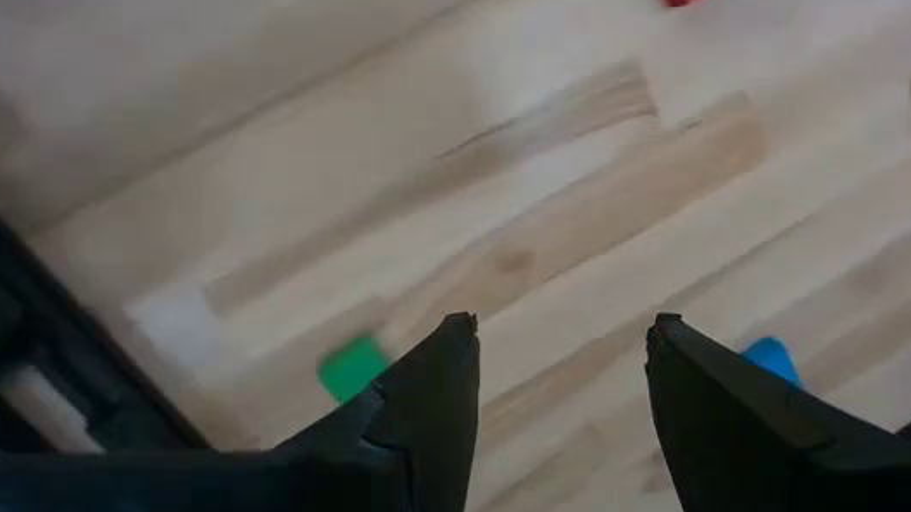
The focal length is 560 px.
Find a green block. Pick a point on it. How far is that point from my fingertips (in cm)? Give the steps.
Where the fingertips would meet: pixel (565, 337), depth ~ 11.0 cm
Green block: pixel (354, 364), depth ~ 27.7 cm
Ahead = object depth - fingertip depth = 27.7 - 11.0 = 16.7 cm
Right of the fingertips ~ -8.9 cm
Down from the fingertips ~ 4.3 cm
Total distance = sqrt(ahead**2 + right**2 + down**2) = sqrt(16.7**2 + (-8.9)**2 + 4.3**2) = 19.4 cm
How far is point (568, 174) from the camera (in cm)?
28.1
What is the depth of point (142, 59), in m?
0.229
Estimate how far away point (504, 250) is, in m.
0.286
